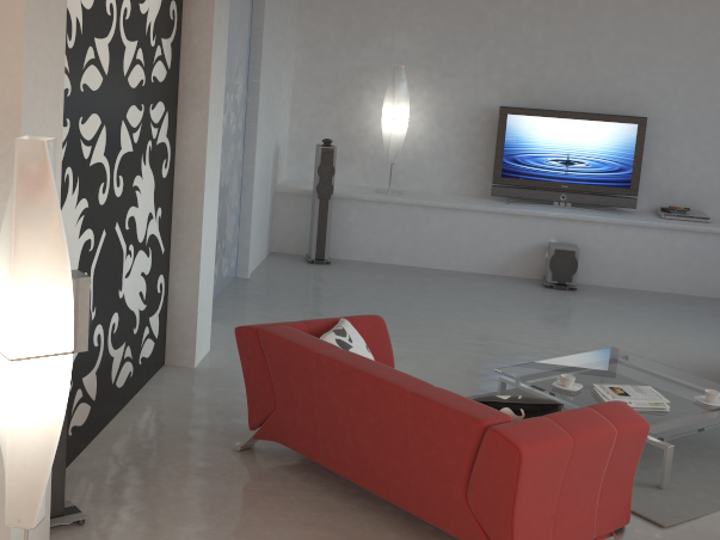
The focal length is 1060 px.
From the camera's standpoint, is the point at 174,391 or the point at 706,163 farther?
the point at 706,163

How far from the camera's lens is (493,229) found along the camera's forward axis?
1013cm

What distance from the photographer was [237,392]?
6423 mm

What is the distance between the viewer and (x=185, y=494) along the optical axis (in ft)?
16.5

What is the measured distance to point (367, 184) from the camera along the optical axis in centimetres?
1077

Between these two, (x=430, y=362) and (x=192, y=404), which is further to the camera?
(x=430, y=362)

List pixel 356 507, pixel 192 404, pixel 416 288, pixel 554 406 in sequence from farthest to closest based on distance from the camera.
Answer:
pixel 416 288 > pixel 192 404 > pixel 356 507 > pixel 554 406

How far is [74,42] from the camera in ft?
15.1

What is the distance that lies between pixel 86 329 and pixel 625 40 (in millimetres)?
7281

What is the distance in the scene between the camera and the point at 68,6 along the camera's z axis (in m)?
4.49

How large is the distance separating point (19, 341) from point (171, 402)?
276cm

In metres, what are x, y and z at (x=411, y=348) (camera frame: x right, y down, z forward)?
(0.36, 0.55, 7.64)

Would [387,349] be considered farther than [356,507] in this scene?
Yes

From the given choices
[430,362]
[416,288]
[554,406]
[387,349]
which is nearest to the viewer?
[554,406]

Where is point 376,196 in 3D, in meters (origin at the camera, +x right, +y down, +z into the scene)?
(0.16, -0.70, 10.14)

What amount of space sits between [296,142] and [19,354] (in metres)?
7.47

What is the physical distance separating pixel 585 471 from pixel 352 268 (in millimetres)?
5642

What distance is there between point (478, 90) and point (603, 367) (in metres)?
4.52

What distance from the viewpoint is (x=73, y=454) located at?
5.23m

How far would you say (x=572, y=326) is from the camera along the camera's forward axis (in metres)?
8.61

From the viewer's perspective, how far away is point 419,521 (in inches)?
197

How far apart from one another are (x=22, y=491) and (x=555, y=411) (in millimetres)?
2209

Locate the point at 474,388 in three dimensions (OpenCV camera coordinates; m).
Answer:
(0.72, 0.75, 6.90)
